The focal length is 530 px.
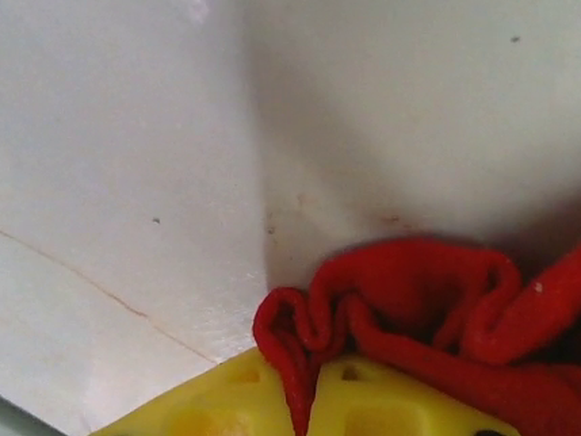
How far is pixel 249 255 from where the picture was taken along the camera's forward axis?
86 mm

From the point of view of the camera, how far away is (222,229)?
0.08m

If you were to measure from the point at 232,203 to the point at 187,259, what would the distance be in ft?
0.05

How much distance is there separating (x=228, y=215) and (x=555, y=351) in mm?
52

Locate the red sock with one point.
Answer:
(428, 309)

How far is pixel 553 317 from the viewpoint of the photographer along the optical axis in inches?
2.79

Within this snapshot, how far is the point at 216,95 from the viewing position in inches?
2.67

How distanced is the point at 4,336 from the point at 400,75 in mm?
97

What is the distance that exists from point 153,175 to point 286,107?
0.02 metres

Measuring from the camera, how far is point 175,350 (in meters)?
0.11

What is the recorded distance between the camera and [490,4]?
5.6 centimetres

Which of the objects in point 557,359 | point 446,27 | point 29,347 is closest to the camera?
point 446,27

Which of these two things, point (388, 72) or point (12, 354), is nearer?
point (388, 72)

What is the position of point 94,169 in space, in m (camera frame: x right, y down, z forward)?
(-0.029, -0.007, 0.079)

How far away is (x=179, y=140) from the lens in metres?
0.07

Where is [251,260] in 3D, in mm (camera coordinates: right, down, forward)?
(-6, 7, 87)

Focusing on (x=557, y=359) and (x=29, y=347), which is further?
(x=29, y=347)

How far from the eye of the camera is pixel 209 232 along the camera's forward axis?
0.276ft
